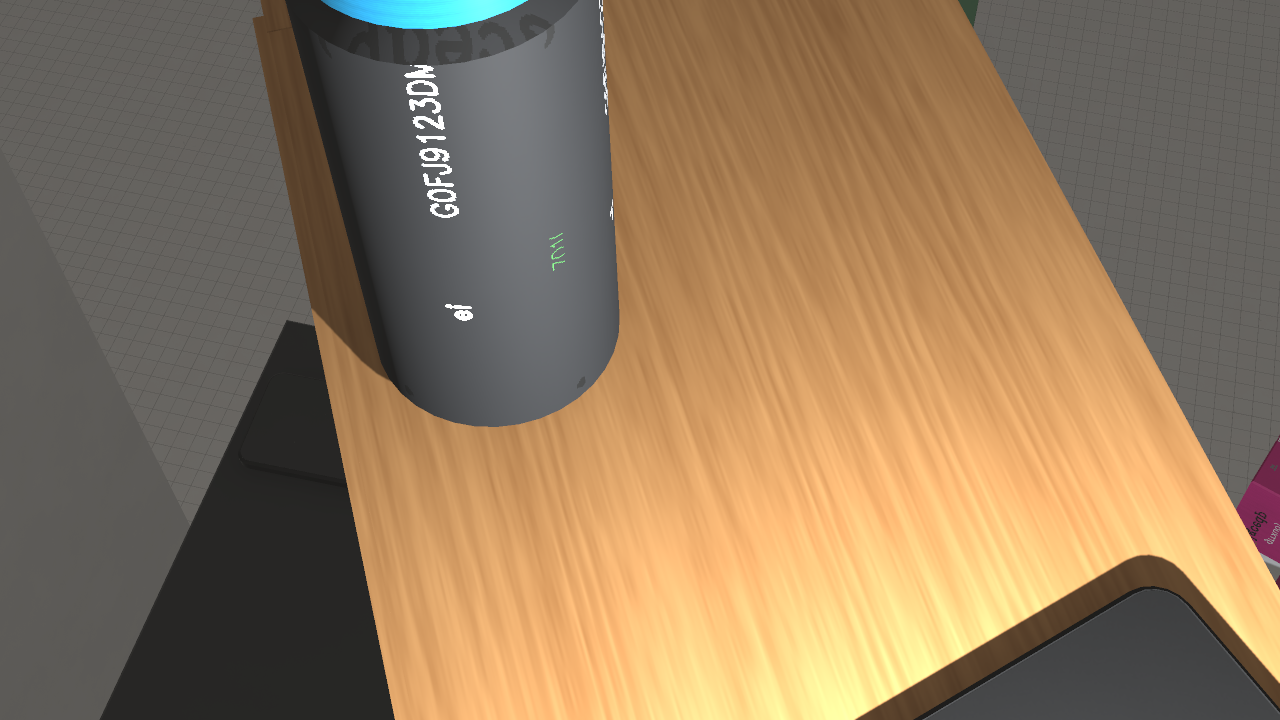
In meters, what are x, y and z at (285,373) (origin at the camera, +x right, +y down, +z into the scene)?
(-0.228, 0.009, 1.085)

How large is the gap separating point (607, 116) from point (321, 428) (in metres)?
0.723

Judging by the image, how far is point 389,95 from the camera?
0.324 meters

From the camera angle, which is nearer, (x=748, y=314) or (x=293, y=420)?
(x=748, y=314)

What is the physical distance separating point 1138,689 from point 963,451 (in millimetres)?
74

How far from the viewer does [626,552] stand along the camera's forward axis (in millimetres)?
406

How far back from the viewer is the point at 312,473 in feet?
3.419

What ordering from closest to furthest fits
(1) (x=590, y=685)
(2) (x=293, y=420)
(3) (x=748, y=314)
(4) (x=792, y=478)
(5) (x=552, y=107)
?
(5) (x=552, y=107) → (1) (x=590, y=685) → (4) (x=792, y=478) → (3) (x=748, y=314) → (2) (x=293, y=420)

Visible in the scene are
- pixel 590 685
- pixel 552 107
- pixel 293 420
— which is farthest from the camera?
pixel 293 420

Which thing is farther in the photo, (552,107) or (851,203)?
(851,203)

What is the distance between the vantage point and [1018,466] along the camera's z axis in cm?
41.8

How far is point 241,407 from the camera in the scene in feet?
5.985

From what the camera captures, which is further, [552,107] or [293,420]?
[293,420]

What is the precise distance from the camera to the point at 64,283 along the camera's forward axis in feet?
3.846

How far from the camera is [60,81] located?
210.5 cm

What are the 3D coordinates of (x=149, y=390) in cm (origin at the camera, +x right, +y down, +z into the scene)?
(-53.5, 3.3, 183.9)

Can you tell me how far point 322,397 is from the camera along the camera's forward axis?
1.074 metres

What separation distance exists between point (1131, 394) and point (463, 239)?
0.592 feet

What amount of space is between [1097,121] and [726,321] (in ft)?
5.558

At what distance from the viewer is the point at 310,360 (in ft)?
3.609

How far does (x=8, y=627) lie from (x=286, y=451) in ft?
0.977

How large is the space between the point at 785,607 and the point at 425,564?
87 mm

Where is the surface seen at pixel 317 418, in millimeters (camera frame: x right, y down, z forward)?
(-204, 37, 1065)
